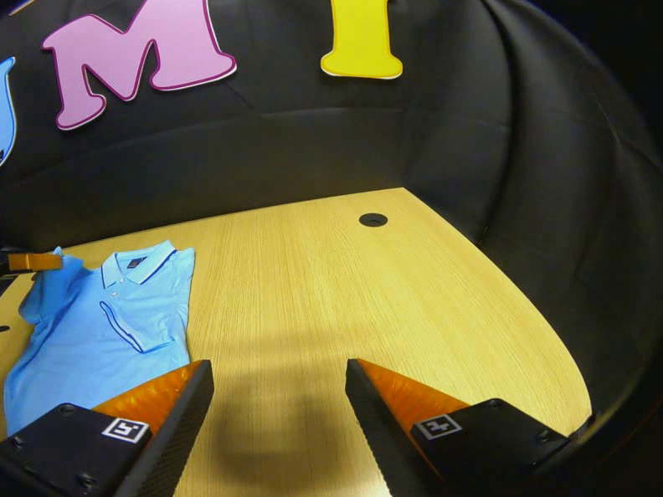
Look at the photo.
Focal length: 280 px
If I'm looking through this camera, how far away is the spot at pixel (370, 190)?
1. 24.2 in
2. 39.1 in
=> 1
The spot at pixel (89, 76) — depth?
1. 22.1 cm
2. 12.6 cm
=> 1
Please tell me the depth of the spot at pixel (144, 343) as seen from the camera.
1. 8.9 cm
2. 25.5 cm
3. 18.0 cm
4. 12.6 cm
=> 2
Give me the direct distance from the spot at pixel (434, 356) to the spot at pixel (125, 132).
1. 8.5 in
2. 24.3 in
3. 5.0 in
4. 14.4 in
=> 2
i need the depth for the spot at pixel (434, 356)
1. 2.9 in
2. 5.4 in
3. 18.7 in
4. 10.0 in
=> 4
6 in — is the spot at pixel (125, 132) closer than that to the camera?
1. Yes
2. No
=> 2
